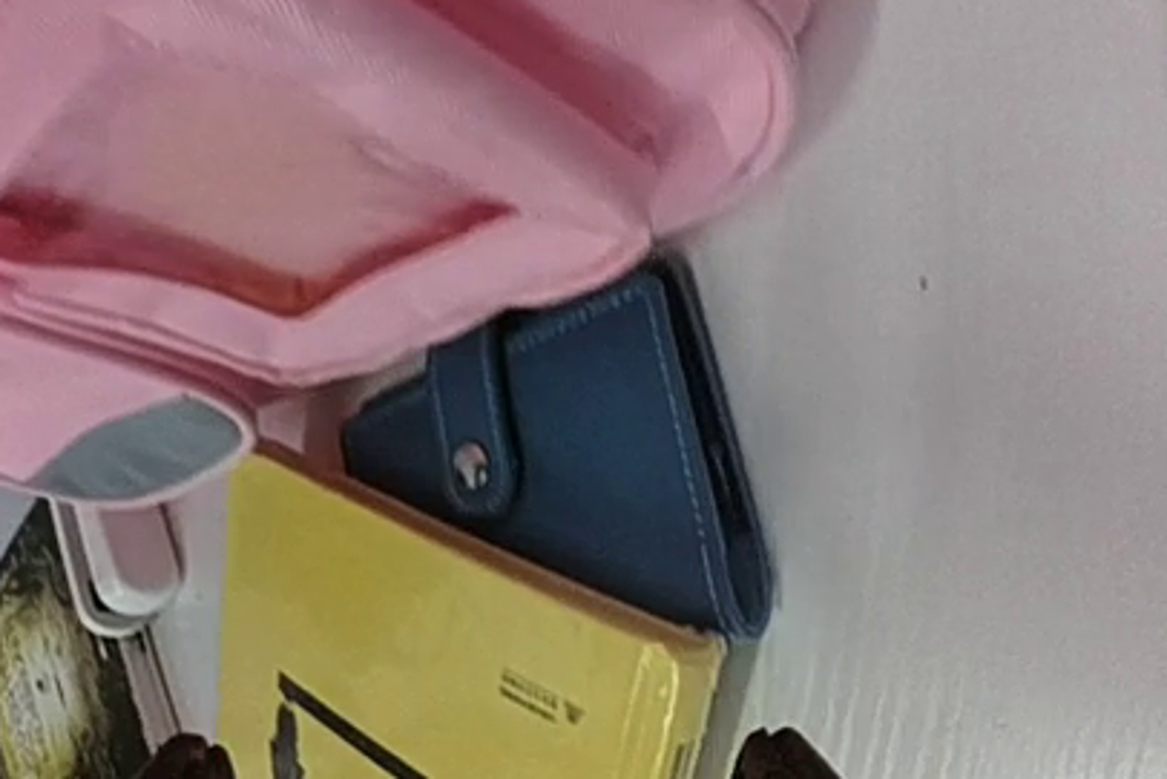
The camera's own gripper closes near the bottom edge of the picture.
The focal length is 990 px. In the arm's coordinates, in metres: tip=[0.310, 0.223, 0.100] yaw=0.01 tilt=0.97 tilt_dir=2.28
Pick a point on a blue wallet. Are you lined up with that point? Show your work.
Blue wallet: at (584, 452)
Spot straight below the gripper: (876, 643)
Gap right in the picture ~ -0.057 m
Gap up in the picture ~ 0.039 m
Picture right, in the arm's axes = (cos(yaw), sin(yaw)) = (cos(0.01), sin(0.01)) = (1.000, 0.010)
Picture up, in the arm's axes = (-sin(yaw), cos(yaw)) = (-0.010, 1.000)
Move = gap right * picture right + gap up * picture up = -0.057 * (1.000, 0.010) + 0.039 * (-0.010, 1.000) = (-0.057, 0.038) m
Target = tip + move = (0.310, 0.223) + (-0.057, 0.038) = (0.253, 0.261) m
Distance to move = sqrt((-0.057)**2 + 0.038**2) = 0.069 m
Lined up (within 0.02 m)? 0.069 >= 0.02, so no
